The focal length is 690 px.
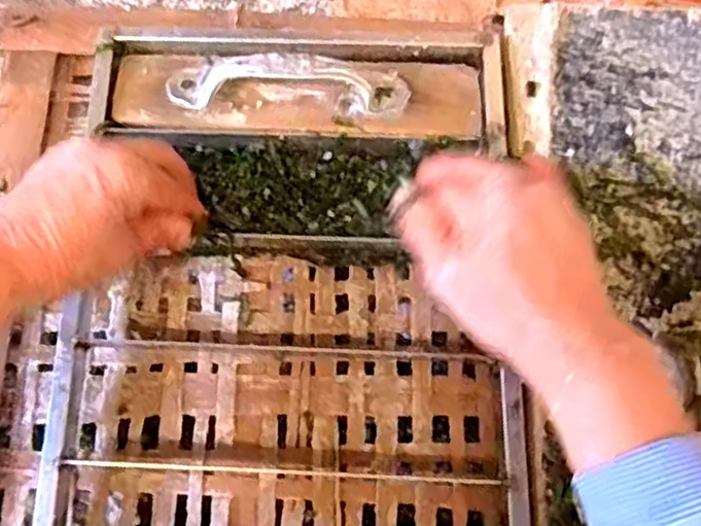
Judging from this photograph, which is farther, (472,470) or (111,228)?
(472,470)

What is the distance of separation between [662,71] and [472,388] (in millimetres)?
230

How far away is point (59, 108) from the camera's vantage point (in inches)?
17.33

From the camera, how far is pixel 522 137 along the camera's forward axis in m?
0.41

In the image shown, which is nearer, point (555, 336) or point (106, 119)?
point (555, 336)

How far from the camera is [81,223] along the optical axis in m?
0.30

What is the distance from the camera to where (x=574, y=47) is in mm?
437

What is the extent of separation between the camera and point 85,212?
30.2cm

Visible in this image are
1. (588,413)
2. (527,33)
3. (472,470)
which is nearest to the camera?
(588,413)

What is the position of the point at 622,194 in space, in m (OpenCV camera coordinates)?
(0.157, -0.040, 0.412)

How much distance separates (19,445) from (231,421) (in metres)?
0.12

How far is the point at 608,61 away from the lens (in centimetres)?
43.8

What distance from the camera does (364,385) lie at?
0.39 metres

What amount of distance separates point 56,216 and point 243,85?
0.16 meters

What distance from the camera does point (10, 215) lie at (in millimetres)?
299

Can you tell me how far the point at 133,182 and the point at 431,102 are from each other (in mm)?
189

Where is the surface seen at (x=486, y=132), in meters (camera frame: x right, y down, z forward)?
(0.078, -0.076, 0.406)

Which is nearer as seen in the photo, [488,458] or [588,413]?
[588,413]

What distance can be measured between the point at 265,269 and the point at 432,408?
0.411 ft

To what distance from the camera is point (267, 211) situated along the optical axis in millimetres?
402

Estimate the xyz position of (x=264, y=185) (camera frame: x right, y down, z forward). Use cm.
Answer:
(-5.1, -4.5, 40.1)

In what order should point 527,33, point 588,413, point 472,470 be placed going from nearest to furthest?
point 588,413, point 472,470, point 527,33
